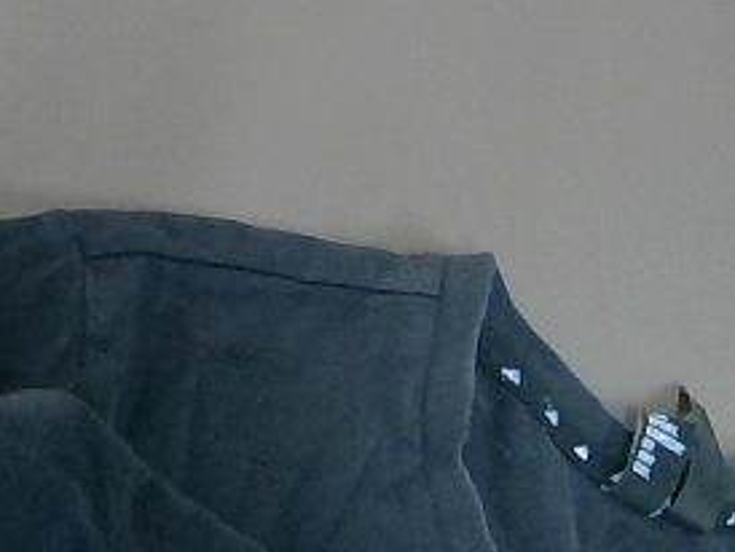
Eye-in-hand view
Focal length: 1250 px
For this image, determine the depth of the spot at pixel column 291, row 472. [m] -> about 0.322 meters
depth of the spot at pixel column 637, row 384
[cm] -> about 42.7 centimeters
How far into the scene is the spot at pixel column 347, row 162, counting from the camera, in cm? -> about 35.9 centimeters
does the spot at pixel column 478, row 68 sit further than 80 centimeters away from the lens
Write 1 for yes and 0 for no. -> 0
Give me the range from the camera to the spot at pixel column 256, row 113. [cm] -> about 34.0 centimeters
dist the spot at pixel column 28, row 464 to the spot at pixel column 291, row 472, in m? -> about 0.079 meters
